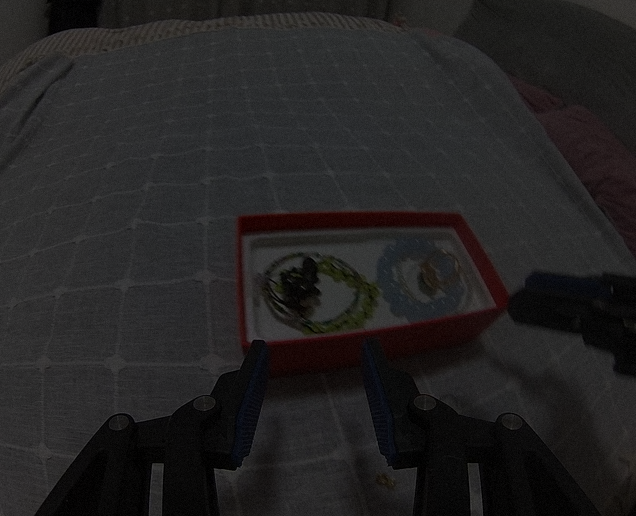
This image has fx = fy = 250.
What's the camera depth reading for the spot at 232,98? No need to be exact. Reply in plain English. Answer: Its depth is about 18 in.
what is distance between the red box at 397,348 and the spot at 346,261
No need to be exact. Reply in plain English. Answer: Around 3 in, point to point.
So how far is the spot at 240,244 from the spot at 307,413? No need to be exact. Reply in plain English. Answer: I get 5 in.
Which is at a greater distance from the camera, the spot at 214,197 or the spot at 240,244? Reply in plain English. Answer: My answer is the spot at 214,197.
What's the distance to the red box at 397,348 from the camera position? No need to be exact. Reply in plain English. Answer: It's 7 in away.
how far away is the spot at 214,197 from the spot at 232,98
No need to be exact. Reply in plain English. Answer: Close to 12 in.
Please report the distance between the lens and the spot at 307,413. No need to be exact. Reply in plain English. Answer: About 6 in.
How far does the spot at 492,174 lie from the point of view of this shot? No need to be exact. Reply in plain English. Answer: It's 16 in away.
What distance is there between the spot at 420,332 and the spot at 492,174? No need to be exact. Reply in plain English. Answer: Approximately 15 in.
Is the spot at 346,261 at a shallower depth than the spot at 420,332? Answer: No.
